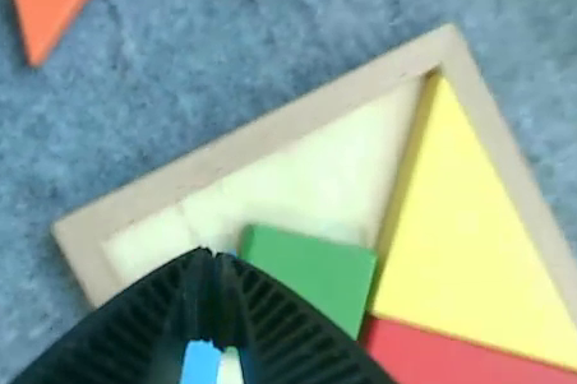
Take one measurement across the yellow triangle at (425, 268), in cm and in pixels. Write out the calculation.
Actual size ≈ 4.6 cm
Endpoints: (372, 296), (519, 220)
Apparent size = √((519 - 372)² + (296 - 220)²) = 165 px
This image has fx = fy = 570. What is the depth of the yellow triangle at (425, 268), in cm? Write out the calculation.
Distance = focal length · actual size / apparent size = 570 · 4.6 / 165 = 15.9 cm
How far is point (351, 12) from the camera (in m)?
0.16
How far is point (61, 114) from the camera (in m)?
0.15
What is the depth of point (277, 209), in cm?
15.7
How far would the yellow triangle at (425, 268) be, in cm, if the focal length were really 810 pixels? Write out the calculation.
Distance = focal length · actual size / apparent size = 810 · 4.6 / 165 = 22.6 cm
